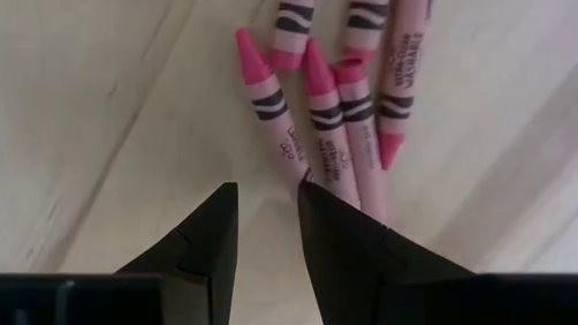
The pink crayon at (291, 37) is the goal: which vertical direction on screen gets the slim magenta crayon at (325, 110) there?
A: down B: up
B: up
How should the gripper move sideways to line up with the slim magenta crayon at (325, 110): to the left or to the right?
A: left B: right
B: right
